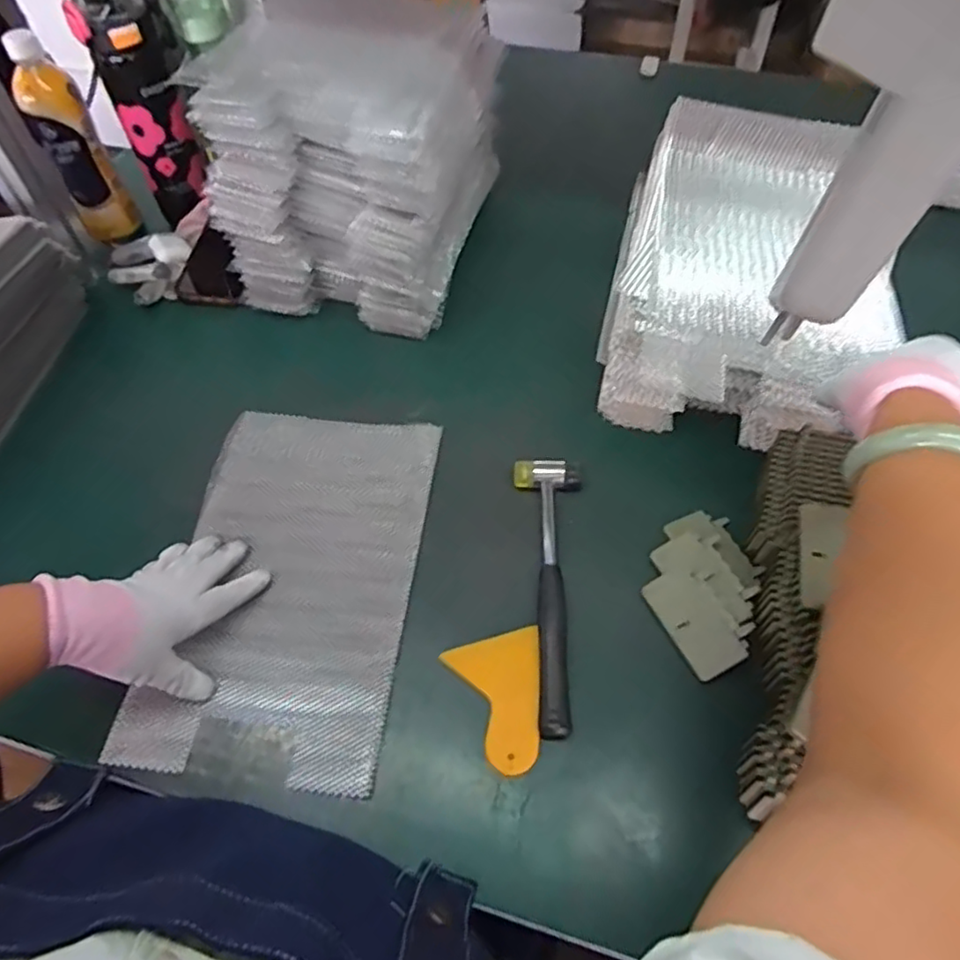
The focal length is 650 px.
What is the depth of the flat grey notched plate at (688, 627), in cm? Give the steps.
Edge pixels: (663, 574), (730, 670)
Actual span ~ 9.2 cm
Apparent span = sqrt((730 - 663)**2 + (670 - 574)**2) = 117 px
Depth = focal length * actual span / apparent span = 650 * 9.2 / 117 = 51.1 cm
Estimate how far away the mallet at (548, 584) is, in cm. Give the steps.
Edge pixels: (547, 460), (547, 740)
Actual span ~ 22.8 cm
Apparent span = 740 - 460 = 280 px
Depth = focal length * actual span / apparent span = 650 * 22.8 / 280 = 52.9 cm
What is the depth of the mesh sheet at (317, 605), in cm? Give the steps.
Edge pixels: (356, 422), (287, 787)
Actual span ~ 31.3 cm
Apparent span = sqrt((356 - 287)**2 + (787 - 422)**2) = 371 px
Depth = focal length * actual span / apparent span = 650 * 31.3 / 371 = 54.8 cm
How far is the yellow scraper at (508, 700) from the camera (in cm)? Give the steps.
Edge pixels: (508, 631), (508, 777)
Actual span ~ 10.9 cm
Apparent span = 777 - 631 = 146 px
Depth = focal length * actual span / apparent span = 650 * 10.9 / 146 = 48.5 cm
